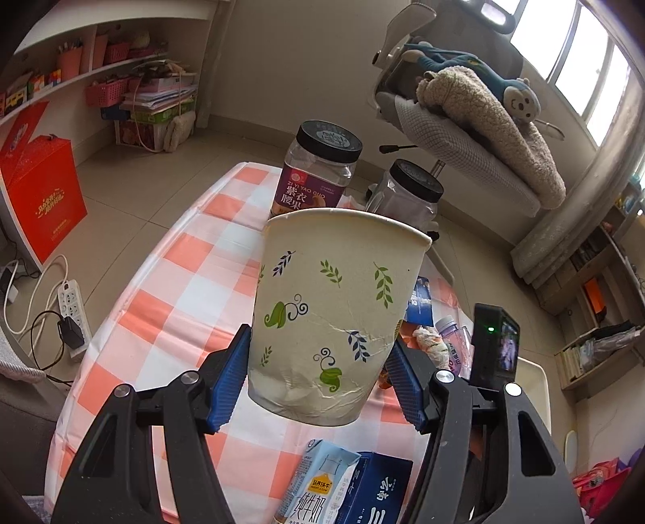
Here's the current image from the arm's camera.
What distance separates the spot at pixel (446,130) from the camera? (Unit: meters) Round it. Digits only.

0.36

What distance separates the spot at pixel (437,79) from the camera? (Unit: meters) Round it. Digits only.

0.32

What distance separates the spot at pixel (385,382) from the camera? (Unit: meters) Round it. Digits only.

0.27

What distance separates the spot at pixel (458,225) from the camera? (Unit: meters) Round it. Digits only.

1.30

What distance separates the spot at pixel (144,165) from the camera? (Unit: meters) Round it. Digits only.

0.79

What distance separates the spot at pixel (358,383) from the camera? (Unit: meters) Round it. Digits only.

0.09

